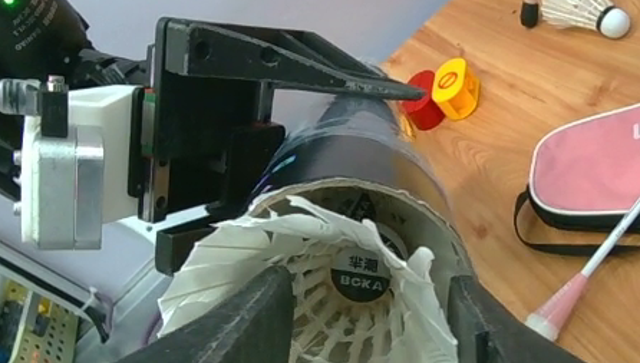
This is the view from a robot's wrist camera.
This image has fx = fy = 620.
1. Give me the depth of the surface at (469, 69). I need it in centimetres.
64.5cm, roughly.
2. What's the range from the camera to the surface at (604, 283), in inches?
Close to 16.8in.
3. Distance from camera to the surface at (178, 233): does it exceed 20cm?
yes
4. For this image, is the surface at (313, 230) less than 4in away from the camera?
no
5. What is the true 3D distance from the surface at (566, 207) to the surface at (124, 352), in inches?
Somewhere around 22.2in.
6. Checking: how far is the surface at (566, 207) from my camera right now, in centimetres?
Its depth is about 46.9cm.
